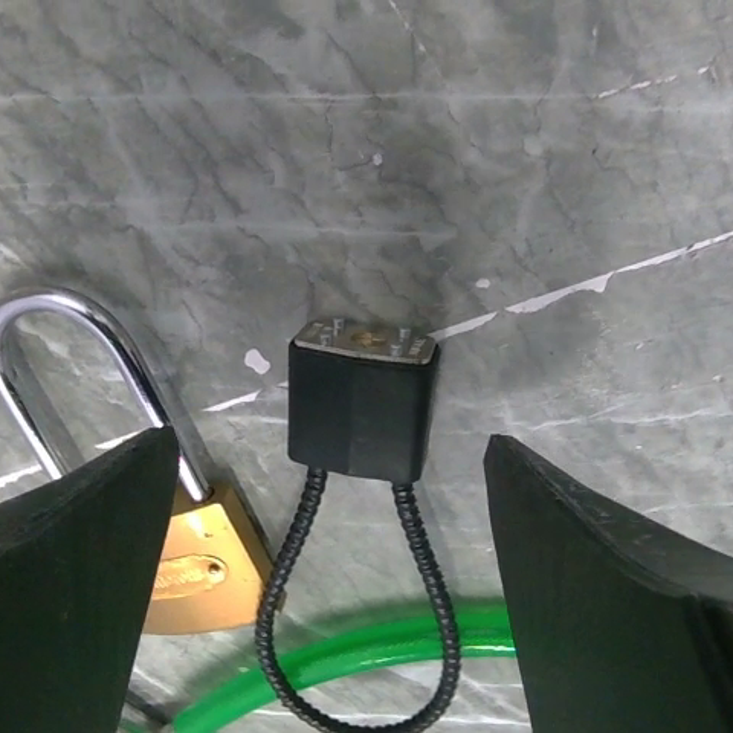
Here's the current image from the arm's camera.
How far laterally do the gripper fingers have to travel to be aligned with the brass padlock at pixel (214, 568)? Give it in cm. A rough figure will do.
Left by 4 cm.
